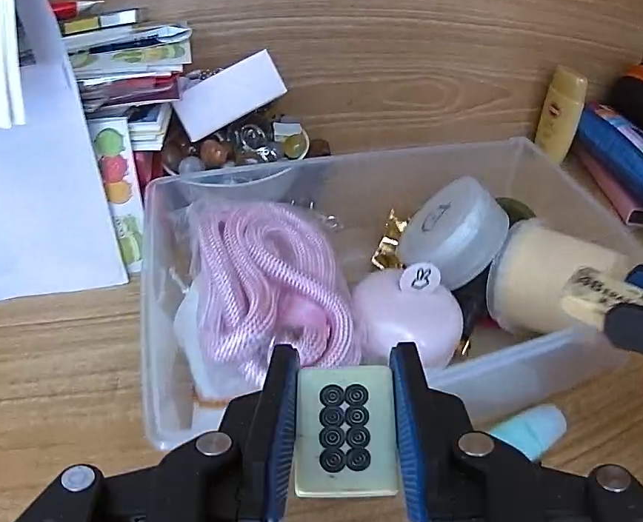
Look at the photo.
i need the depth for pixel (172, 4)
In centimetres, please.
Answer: about 29 cm
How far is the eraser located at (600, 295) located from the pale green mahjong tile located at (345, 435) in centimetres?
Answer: about 11 cm
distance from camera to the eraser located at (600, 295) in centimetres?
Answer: about 15 cm
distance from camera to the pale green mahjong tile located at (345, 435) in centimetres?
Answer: about 10 cm
